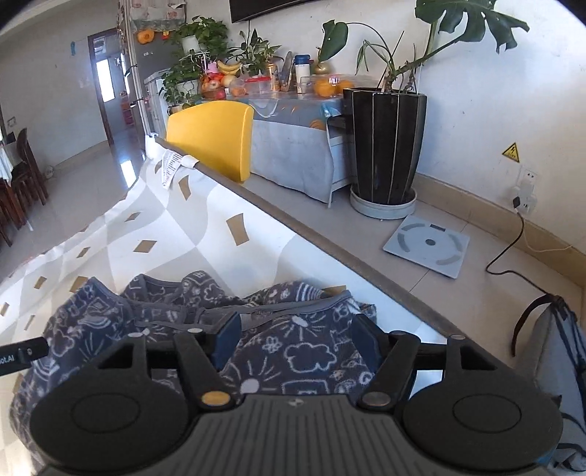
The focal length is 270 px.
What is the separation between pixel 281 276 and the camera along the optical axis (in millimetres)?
353

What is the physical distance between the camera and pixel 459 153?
86.6 centimetres

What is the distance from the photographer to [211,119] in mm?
500

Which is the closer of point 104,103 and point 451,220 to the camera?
point 451,220

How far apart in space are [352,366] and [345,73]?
1.228 m

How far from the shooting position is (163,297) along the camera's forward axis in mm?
336

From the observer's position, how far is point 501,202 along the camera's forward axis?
801 mm

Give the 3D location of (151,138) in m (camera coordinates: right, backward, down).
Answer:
(-0.401, -0.640, -0.324)

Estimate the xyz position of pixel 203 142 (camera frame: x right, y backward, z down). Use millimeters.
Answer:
(-196, -523, -237)

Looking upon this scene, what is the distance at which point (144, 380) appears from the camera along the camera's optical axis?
5.7 cm

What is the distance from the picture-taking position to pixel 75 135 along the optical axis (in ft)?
9.472

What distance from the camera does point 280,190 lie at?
1.239 metres

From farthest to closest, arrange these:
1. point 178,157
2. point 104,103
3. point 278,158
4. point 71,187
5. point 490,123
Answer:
point 104,103, point 71,187, point 278,158, point 490,123, point 178,157

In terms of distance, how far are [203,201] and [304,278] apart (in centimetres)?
26.2

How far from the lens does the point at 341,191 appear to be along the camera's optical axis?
1.162m

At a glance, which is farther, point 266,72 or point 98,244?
point 266,72

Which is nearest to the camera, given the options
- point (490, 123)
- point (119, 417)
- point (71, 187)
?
point (119, 417)

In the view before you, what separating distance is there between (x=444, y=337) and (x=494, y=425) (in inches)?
9.37

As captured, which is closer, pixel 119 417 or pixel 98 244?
pixel 119 417

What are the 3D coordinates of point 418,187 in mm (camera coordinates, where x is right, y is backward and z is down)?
(529, -1060, -286)

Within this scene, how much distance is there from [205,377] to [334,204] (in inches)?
42.54

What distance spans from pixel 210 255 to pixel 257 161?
0.970m

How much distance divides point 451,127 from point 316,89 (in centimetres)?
55.0
